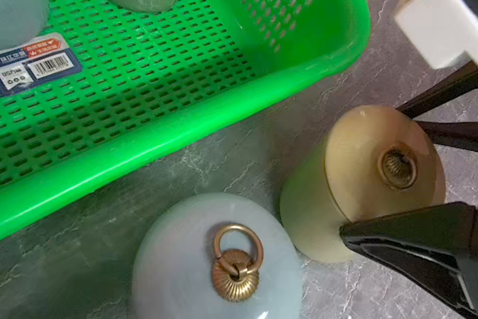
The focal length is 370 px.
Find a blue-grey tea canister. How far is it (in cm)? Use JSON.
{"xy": [218, 279], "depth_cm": 15.7}
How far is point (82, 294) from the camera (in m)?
0.22
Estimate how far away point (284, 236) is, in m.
0.19
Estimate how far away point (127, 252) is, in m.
0.24
